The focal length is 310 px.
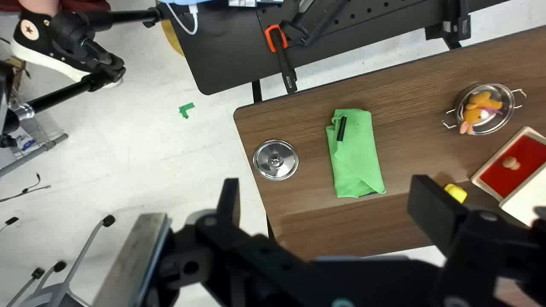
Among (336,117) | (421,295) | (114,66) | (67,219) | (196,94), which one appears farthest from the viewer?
(67,219)

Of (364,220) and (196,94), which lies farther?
(196,94)

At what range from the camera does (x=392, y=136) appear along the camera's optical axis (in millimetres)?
680

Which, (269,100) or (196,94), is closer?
(269,100)

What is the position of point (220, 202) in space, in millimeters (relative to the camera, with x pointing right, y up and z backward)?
(-22, -20, -130)

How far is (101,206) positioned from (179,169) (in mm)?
553

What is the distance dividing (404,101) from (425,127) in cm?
7.8

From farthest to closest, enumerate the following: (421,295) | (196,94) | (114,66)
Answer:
(196,94) → (114,66) → (421,295)

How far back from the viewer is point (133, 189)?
1.739 metres

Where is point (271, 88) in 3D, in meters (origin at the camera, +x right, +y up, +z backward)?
(-0.010, 0.298, -1.410)

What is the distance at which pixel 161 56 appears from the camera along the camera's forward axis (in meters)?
1.413

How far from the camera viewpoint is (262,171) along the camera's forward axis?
0.720 metres

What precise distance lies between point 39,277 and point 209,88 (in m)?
2.213

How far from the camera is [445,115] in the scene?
0.653m

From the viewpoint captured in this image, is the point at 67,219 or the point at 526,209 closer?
the point at 526,209

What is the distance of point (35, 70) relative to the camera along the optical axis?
1443 millimetres

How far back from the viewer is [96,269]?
79.82 inches

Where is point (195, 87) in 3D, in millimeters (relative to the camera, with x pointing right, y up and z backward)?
(-370, 316, -1466)

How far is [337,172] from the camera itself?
0.684m

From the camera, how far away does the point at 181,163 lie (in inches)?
64.79

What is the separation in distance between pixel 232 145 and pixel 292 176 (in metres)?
0.892

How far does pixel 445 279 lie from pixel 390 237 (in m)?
0.787

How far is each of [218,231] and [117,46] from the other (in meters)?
1.554
